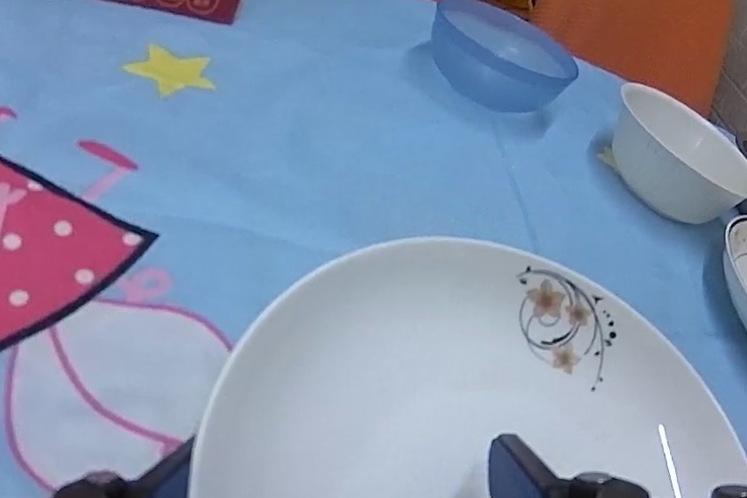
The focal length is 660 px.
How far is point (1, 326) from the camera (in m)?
0.174
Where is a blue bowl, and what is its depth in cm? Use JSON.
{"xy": [498, 59], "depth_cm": 35.3}
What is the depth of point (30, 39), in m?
0.277
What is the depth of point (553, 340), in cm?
20.4
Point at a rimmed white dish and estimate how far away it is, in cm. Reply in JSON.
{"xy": [362, 400], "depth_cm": 17.1}
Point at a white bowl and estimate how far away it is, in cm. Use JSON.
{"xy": [673, 158], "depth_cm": 34.9}
